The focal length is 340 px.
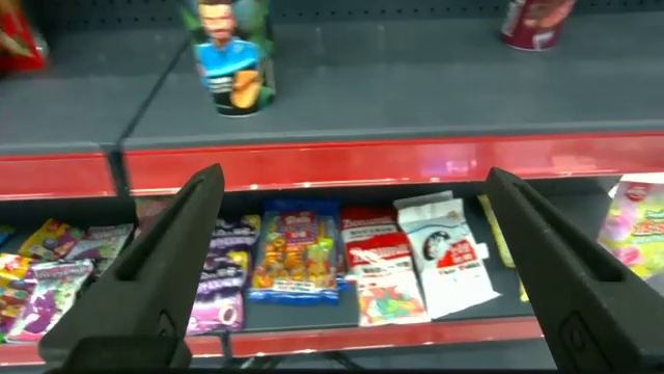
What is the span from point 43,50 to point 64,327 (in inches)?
20.66

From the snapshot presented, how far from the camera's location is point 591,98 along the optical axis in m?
0.340

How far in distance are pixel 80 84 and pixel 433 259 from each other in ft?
1.984

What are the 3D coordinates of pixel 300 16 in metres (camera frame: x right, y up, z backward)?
(-0.045, 0.265, -0.507)

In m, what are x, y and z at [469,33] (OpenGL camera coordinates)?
(0.195, 0.224, -0.473)

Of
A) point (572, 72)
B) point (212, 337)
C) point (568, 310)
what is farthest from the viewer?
point (212, 337)

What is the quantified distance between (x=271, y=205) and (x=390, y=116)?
478 millimetres

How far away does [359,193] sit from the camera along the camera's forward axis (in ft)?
2.540

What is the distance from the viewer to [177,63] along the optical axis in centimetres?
42.3

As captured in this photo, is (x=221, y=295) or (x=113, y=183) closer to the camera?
(x=113, y=183)

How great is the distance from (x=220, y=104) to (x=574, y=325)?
31.4cm

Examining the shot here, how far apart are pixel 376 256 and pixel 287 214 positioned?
0.212 metres

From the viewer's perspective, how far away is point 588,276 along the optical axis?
0.257ft

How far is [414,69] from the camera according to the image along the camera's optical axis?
396mm

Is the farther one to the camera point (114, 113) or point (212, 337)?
point (212, 337)

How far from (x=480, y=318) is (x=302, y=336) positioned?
32.3cm

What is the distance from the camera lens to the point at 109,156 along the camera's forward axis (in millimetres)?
304

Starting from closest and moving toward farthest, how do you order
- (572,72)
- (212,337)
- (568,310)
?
(568,310) → (572,72) → (212,337)

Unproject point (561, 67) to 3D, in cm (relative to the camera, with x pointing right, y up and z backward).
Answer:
(27.3, 14.9, -39.6)

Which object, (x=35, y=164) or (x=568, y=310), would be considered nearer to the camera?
(x=568, y=310)

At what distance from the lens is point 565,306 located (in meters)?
0.083

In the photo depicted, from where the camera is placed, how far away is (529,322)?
62.1 cm

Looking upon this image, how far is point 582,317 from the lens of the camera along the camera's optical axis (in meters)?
0.077
